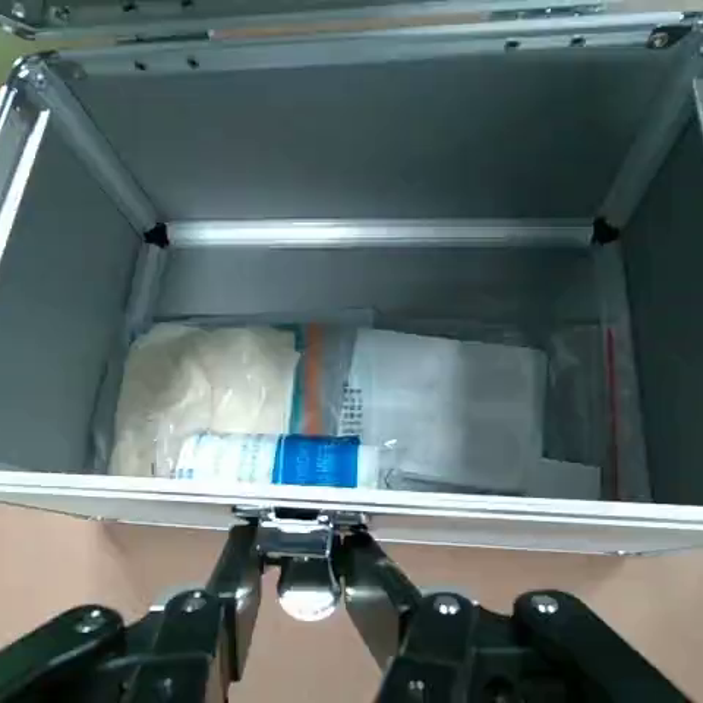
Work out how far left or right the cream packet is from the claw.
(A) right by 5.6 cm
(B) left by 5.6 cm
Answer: B
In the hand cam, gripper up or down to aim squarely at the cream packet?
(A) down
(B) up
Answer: B
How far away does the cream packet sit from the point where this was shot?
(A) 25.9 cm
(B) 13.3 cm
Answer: A
